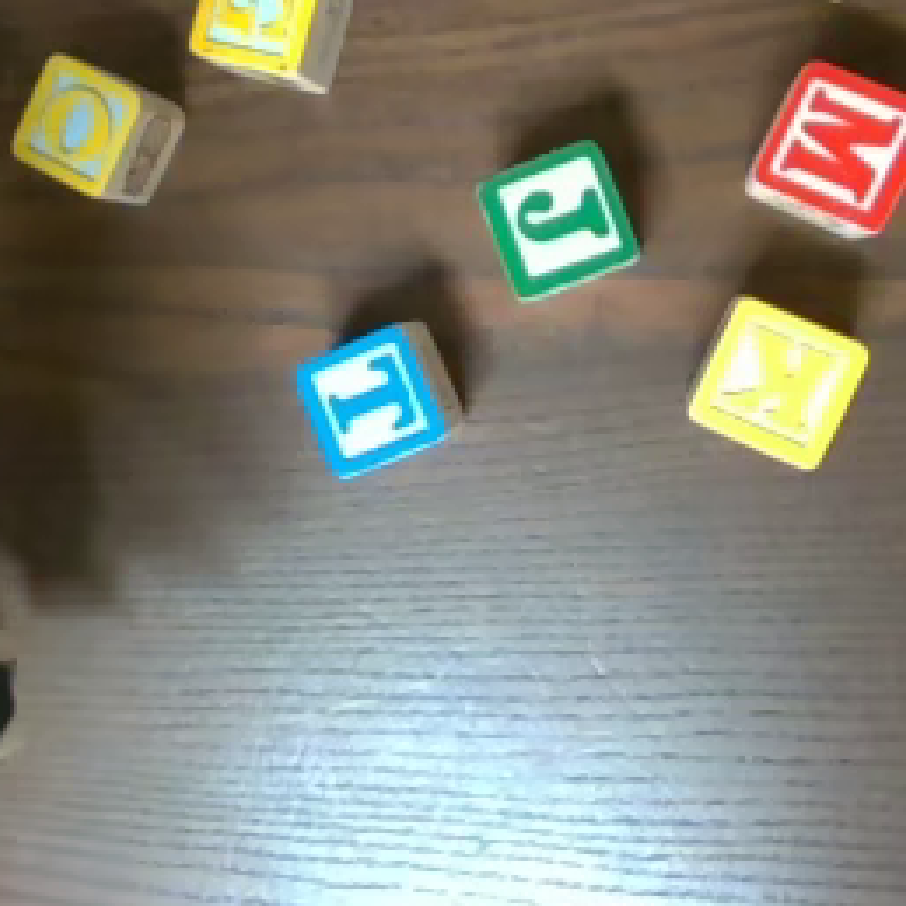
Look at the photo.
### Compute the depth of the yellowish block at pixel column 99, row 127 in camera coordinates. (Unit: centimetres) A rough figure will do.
That's 30 centimetres.

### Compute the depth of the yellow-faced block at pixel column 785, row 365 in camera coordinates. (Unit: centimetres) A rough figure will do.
That's 25 centimetres.

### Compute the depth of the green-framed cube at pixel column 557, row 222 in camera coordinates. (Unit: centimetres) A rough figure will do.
That's 26 centimetres.

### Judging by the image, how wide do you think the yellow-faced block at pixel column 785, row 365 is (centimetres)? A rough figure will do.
That'd be about 3 centimetres.

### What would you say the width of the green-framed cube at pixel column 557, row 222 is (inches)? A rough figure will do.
It's about 1 inch across.

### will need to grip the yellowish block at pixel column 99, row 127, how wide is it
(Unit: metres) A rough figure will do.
Approximately 0.04 metres.

